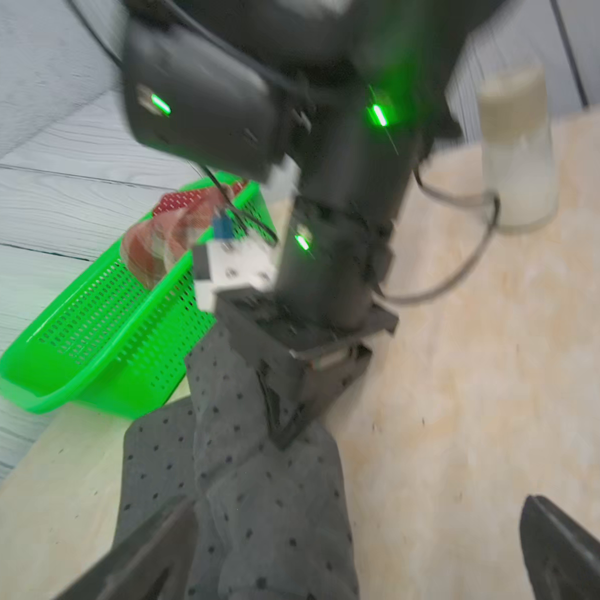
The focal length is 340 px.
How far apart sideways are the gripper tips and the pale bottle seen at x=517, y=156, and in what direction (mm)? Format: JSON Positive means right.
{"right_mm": 141}

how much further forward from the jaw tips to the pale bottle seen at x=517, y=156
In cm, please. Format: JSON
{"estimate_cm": 23.6}

